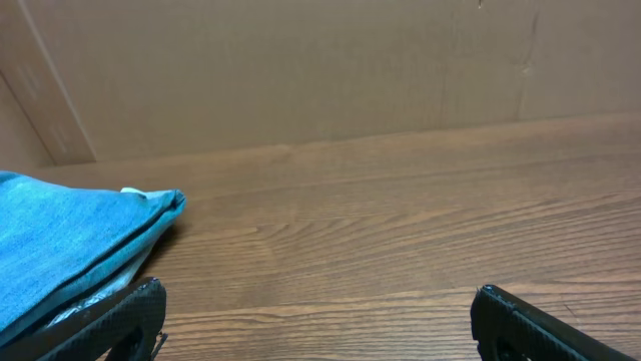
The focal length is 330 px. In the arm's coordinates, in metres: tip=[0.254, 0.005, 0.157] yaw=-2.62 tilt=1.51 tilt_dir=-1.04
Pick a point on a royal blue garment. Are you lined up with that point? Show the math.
Royal blue garment: at (81, 234)
Spot straight below the gripper: below the image
Offset right in the image: about -0.254 m
Offset up in the image: about 0.190 m
Image right, in the arm's axes = (cos(yaw), sin(yaw)) = (cos(-2.62), sin(-2.62)) = (-0.867, -0.498)
Image up, in the arm's axes = (-sin(yaw), cos(yaw)) = (0.498, -0.867)
Move = offset right * image right + offset up * image up = -0.254 * (-0.867, -0.498) + 0.190 * (0.498, -0.867) = (0.315, -0.038) m
Target = tip + move = (0.254, 0.005) + (0.315, -0.038) = (0.569, -0.033) m
Distance to move = sqrt(0.315^2 + (-0.038)^2) = 0.317 m
Lined up (within 0.02 m)? 0.317 >= 0.02, so no
